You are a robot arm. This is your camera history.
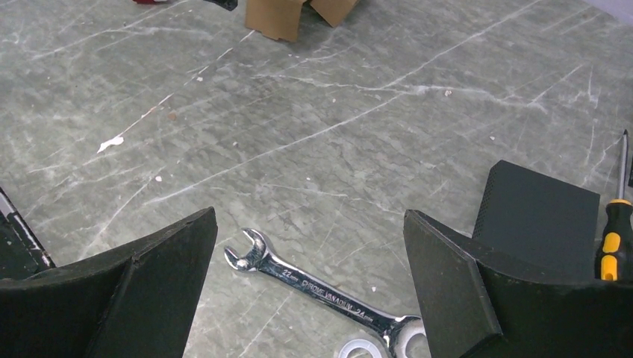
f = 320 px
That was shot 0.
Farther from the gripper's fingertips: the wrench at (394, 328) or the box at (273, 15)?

the box

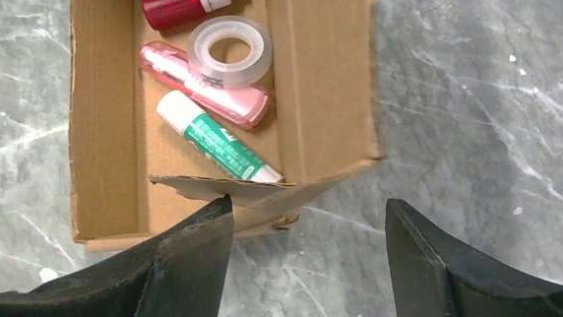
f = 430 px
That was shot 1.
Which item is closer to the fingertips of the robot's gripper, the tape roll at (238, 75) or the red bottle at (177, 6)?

the tape roll

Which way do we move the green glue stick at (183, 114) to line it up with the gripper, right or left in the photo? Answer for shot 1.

right

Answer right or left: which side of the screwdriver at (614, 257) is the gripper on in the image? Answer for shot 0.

left

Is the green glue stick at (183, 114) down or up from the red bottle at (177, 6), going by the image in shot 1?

down

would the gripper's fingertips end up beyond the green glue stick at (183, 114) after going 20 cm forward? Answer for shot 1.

yes

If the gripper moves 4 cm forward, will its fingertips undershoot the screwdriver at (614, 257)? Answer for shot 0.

yes

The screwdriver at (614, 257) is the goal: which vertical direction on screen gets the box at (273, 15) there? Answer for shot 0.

down

